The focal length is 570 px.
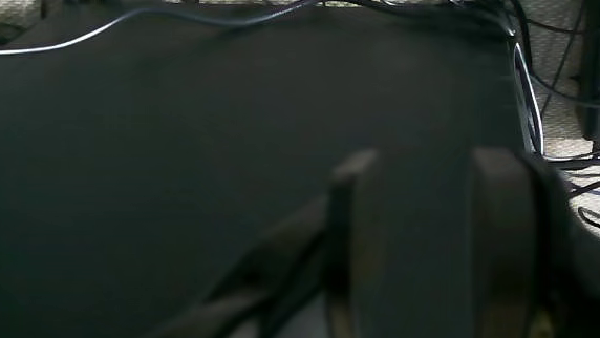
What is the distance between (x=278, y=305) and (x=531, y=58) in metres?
0.626

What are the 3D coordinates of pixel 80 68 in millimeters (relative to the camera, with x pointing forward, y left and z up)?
(558, 180, 83)

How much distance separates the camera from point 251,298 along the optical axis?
0.083 m

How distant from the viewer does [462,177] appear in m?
0.363

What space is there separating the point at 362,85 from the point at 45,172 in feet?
0.773

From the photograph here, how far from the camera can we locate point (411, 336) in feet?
0.871

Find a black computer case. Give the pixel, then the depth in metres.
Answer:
[128,186], 0.402 metres

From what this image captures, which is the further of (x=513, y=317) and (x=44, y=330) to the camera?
(x=44, y=330)

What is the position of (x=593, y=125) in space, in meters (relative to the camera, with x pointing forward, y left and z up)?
(0.627, -0.345, 0.055)

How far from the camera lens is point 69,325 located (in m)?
0.310

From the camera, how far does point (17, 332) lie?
1.025ft

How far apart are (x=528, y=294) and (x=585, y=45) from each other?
1.968 feet

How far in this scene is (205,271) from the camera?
325mm

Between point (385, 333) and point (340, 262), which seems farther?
point (385, 333)

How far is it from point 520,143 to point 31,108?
0.375 metres

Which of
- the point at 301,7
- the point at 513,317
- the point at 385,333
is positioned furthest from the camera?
the point at 301,7

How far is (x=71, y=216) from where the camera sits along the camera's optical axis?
38.4 cm

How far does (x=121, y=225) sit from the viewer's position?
37.0 cm
